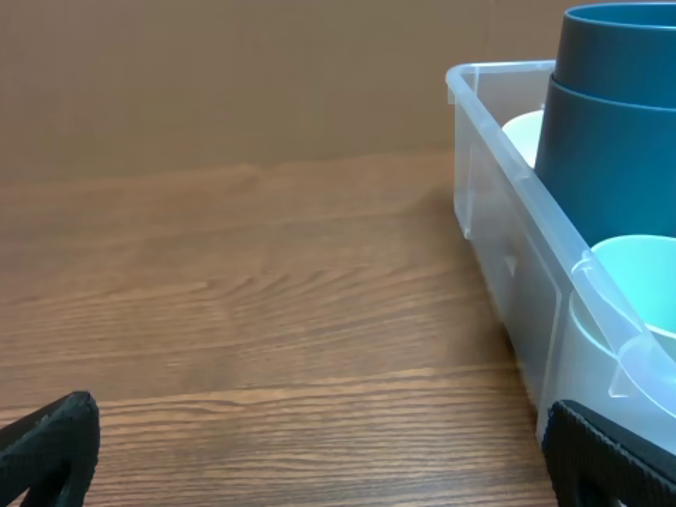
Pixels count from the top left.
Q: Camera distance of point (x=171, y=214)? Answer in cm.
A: 50 cm
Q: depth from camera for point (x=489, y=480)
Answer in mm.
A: 247 mm
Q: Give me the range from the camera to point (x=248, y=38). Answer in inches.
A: 21 in
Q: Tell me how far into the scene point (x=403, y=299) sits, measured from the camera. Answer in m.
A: 0.37 m
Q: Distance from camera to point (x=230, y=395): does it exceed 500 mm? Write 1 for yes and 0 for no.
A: 0
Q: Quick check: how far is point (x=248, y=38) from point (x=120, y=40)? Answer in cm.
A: 14 cm
